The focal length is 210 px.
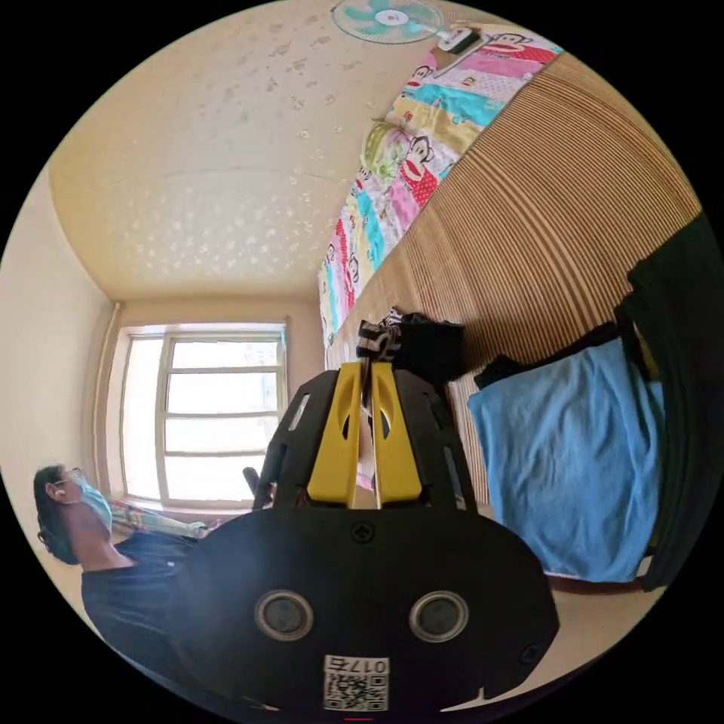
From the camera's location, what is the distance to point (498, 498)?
1.062ft

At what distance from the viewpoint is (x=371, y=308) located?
86.1cm

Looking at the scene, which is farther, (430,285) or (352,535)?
(430,285)

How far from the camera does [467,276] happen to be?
0.408 metres

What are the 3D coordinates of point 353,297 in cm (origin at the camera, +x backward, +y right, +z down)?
(-106.1, -3.5, -37.7)

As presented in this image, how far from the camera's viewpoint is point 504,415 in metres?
0.340

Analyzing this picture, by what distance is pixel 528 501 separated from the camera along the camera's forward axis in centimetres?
26.5

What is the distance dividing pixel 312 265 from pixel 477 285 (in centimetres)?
169.6

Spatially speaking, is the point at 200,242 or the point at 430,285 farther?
the point at 200,242

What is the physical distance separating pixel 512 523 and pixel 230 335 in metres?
2.588

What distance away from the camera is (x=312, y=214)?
4.034 feet

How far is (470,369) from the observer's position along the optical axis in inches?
16.70

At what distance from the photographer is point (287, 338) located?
2.046m

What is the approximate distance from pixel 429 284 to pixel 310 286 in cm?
174.8

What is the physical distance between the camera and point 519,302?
0.301 m

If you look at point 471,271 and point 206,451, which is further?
point 206,451

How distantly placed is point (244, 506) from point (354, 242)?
92.64 inches

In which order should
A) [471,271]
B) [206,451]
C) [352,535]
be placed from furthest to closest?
[206,451], [471,271], [352,535]

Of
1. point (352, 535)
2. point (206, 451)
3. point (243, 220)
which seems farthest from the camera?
point (206, 451)

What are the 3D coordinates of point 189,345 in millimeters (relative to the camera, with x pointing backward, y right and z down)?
(-1901, -1913, -277)

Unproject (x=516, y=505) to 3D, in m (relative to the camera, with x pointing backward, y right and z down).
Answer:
(-0.284, 0.298, 0.258)

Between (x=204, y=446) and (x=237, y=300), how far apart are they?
1.554 meters

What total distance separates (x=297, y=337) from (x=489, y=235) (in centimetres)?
197.7
